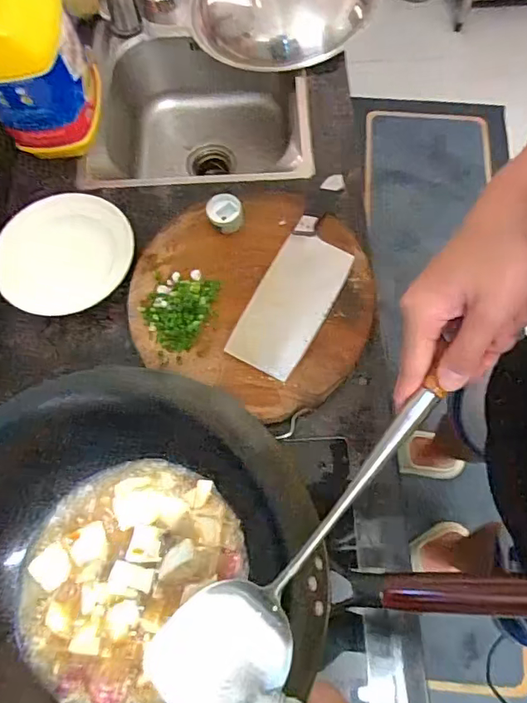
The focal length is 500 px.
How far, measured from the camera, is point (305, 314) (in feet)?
2.241

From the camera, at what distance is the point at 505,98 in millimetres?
1893

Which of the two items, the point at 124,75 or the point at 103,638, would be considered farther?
the point at 124,75

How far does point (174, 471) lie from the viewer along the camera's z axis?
57.8 cm

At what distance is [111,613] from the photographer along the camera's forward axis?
0.538 metres

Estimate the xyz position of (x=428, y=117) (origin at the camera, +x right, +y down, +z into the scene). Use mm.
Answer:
(653, -924, 1883)

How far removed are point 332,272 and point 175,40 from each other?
66.0cm

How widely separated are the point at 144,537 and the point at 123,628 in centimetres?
8.6

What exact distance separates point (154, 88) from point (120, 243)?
52.1cm

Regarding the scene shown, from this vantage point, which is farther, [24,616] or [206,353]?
[206,353]

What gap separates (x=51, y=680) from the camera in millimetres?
520

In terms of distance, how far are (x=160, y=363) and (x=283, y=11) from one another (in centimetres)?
72.2

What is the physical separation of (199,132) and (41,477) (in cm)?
83.6

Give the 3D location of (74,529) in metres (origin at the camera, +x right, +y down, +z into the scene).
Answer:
(-0.200, 0.188, 0.558)

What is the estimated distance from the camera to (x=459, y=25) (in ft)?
6.856

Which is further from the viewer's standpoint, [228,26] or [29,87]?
[228,26]

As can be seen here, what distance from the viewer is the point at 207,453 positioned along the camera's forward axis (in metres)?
0.596

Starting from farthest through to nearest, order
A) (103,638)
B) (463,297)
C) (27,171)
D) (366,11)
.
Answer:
1. (366,11)
2. (27,171)
3. (103,638)
4. (463,297)

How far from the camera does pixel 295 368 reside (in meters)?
0.668

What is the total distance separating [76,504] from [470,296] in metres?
0.465

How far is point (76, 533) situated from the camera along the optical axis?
55.7cm

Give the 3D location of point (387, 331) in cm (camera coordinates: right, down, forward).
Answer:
(17.7, -3.0, 70.2)

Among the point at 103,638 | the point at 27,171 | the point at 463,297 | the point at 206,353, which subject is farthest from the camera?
the point at 27,171
